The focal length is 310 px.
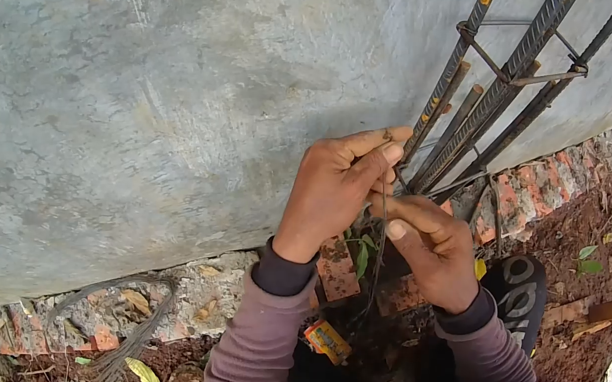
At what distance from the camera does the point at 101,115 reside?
7.83 inches

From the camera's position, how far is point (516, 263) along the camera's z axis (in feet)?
1.284

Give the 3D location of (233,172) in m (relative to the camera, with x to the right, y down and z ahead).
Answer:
(-0.086, -0.022, 0.357)

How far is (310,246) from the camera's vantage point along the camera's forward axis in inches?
9.76

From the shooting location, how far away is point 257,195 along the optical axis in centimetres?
44.0

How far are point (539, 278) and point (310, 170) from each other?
0.400 metres

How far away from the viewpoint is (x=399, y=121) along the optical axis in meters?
0.350

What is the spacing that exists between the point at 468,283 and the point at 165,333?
2.125 feet

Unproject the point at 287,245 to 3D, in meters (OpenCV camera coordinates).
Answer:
(-0.016, 0.045, 0.250)

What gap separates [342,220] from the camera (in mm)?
247

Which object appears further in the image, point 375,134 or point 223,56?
point 375,134

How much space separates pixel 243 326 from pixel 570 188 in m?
1.050

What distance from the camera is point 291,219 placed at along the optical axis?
0.831ft

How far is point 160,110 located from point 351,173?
0.166m

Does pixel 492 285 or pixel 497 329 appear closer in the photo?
pixel 497 329

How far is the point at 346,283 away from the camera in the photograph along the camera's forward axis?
0.664 metres

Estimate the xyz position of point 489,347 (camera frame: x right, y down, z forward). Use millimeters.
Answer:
(202, 172, 260)

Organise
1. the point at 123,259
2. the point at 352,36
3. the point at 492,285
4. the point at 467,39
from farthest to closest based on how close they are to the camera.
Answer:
the point at 123,259, the point at 492,285, the point at 352,36, the point at 467,39

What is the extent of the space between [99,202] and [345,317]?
2.111 ft

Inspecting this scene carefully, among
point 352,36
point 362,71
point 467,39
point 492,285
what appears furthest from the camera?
point 492,285

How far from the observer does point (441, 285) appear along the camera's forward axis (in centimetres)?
24.6

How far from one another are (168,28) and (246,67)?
0.071 metres

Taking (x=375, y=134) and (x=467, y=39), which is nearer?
(x=467, y=39)
